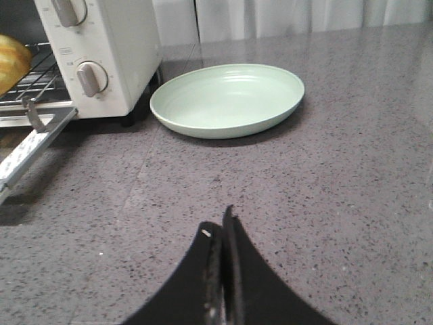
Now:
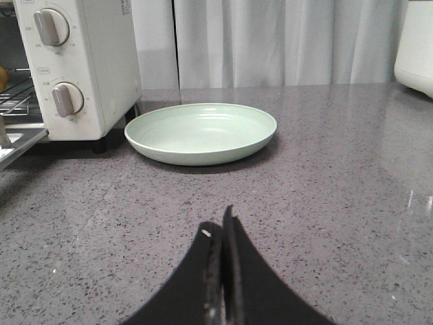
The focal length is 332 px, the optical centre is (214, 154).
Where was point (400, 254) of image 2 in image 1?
[431, 231]
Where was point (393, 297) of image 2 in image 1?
[421, 276]
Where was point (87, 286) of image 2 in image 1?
[132, 269]
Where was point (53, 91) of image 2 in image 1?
[78, 72]
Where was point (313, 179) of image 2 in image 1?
[342, 149]
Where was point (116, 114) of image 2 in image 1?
[139, 86]
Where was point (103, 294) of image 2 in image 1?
[147, 276]
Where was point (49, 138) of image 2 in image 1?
[79, 116]
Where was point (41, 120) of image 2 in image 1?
[69, 98]
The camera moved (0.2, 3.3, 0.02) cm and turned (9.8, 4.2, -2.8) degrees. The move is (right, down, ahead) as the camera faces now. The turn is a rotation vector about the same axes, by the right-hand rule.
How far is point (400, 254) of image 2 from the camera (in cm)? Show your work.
Match in image 1: (431, 231)
Lens distortion: small
Corrected for the turn = (431, 231) rotated by (-9.8, -4.2, 2.8) degrees = (404, 299)
Disparity in y = 299 - 254 = 45 px
Pixels from centre = 299 - 154 = 145 px
Depth = (focal length * move down - pixels from centre * move ahead) / disparity = (332 * 3.3 - 145 * 0.02) / 45 = (1095.6 - 2.9) / 45 = 1092.7 / 45 = 24.3 cm
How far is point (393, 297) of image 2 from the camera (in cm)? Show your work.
Match in image 1: (421, 276)
Lens distortion: small
Corrected for the turn = (421, 276) rotated by (-9.8, -4.2, 2.8) degrees = (396, 349)
Disparity in y = 349 - 297 = 52 px
Pixels from centre = 349 - 154 = 195 px
Depth = (focal length * move down - pixels from centre * move ahead) / disparity = (332 * 3.3 - 195 * 0.02) / 52 = (1095.6 - 3.9) / 52 = 1091.7 / 52 = 21.0 cm
